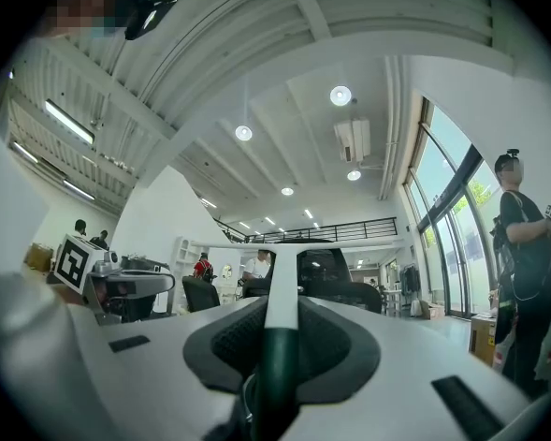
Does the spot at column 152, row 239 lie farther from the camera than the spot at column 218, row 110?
yes
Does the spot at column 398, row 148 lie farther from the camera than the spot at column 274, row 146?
no
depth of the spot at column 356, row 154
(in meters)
4.14 m
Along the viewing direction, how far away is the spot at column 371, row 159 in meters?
4.29 m
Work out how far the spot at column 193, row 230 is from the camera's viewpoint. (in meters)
3.88 m
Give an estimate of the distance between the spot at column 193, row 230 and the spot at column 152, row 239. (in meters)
1.26 m
